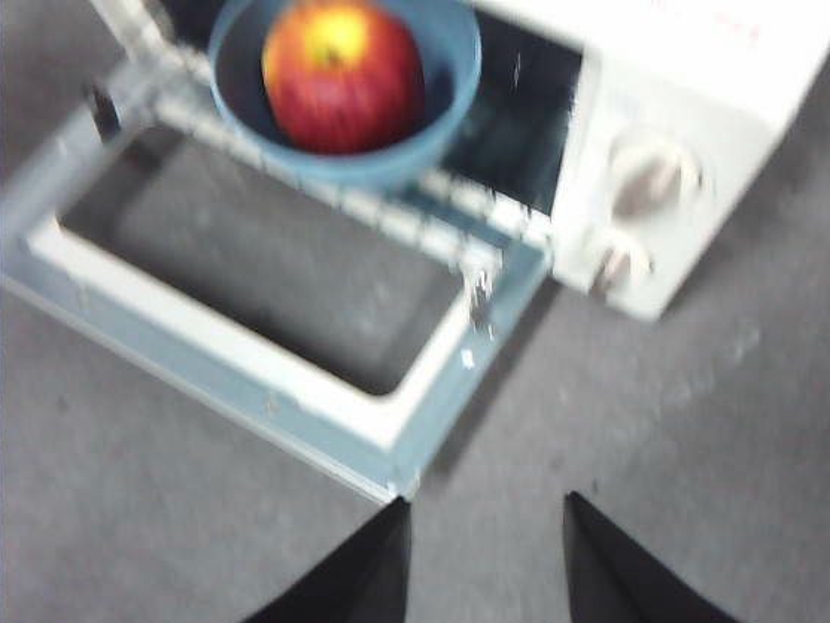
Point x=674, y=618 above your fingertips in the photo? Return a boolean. False.
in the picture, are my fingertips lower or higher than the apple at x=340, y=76 In the picture, the fingertips appear lower than the apple at x=340, y=76.
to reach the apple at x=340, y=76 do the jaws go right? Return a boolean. false
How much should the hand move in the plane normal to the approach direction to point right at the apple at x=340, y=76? To line the gripper up with the apple at x=340, y=76 in its own frame, it should move 6.3 cm left and 7.9 cm up.
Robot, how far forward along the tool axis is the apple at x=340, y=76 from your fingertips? The axial distance from the jaws to the apple at x=340, y=76 is 21.5 cm.
